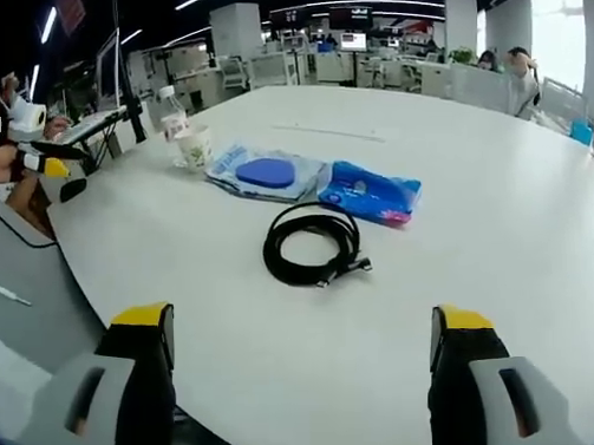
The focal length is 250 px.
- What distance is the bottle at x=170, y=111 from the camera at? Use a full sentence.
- In camera coordinates, the bottle at x=170, y=111 has a depth of 0.432 metres.
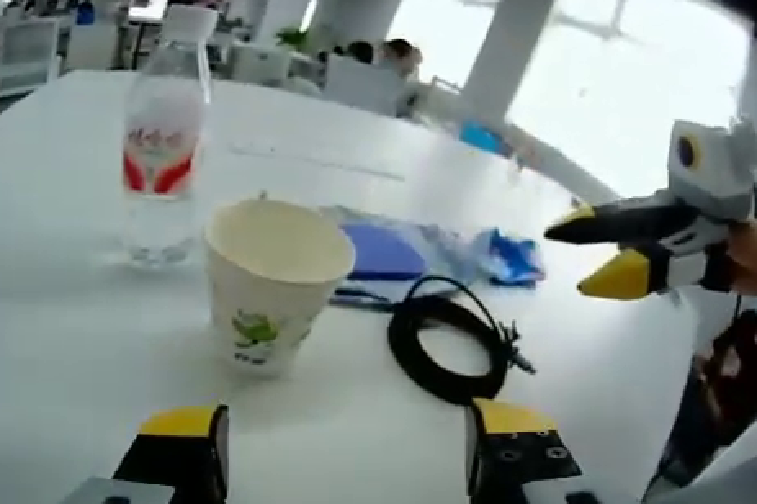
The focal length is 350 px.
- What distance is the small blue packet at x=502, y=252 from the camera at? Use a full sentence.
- In camera coordinates, the small blue packet at x=502, y=252 has a depth of 0.423 metres.
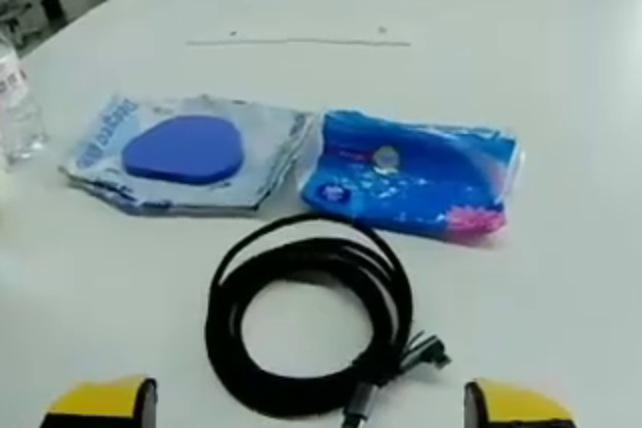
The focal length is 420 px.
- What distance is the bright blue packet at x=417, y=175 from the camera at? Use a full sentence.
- In camera coordinates, the bright blue packet at x=417, y=175 has a depth of 0.272 metres.
